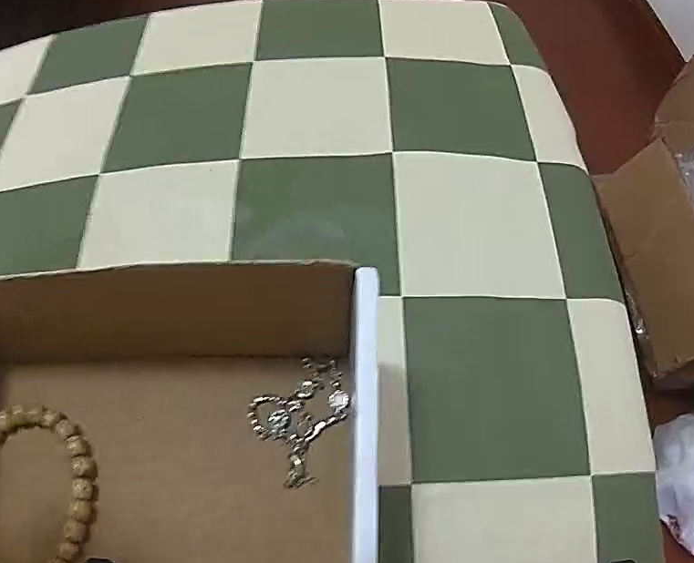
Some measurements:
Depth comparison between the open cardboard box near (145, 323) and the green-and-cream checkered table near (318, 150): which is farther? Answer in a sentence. It would be the green-and-cream checkered table.
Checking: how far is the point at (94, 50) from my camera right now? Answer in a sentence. I'd estimate 331 mm.
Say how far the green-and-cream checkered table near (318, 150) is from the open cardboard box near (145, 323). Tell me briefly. About 129 mm, straight-line.
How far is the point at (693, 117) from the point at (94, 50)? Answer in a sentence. I'd say 701 mm.
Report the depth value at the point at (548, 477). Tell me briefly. About 204 mm from the camera.
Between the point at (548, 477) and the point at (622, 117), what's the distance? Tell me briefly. Estimated: 939 mm.
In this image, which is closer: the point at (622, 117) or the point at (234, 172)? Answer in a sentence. That would be the point at (234, 172).
